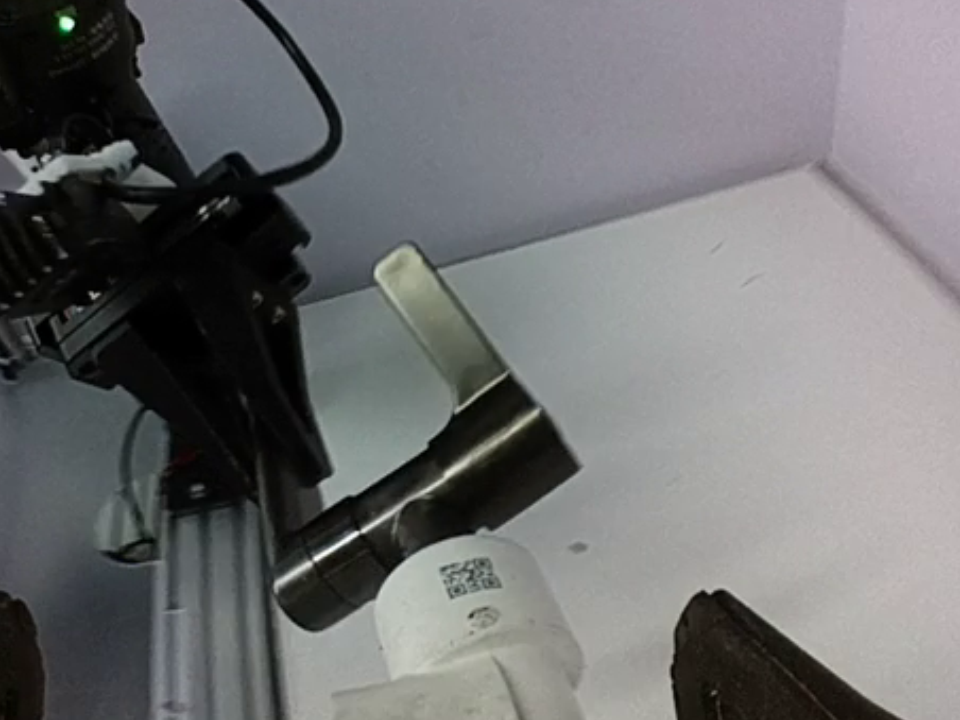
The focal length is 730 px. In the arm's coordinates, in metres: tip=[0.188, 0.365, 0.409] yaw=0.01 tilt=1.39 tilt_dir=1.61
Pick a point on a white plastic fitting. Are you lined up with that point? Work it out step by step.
White plastic fitting: at (478, 704)
Spot straight below the gripper: (413, 707)
Gap right in the picture ≈ 0.011 m
Gap up in the picture ≈ 0.000 m
Picture right, in the arm's axes = (cos(yaw), sin(yaw)) = (cos(0.01), sin(0.01)) = (1.000, 0.010)
Picture up, in the arm's axes = (-sin(yaw), cos(yaw)) = (-0.010, 1.000)
Move = gap right × picture right + gap up × picture up = 0.011 × (1.000, 0.010) + 0.000 × (-0.010, 1.000) = (0.011, 0.000) m
Goal = tip + move = (0.188, 0.365) + (0.011, 0.000) = (0.199, 0.365) m
Distance to move = √(0.011² + 0.000²) = 0.011 m
Lined up (within 0.02 m)? 0.011 < 0.02, so yes
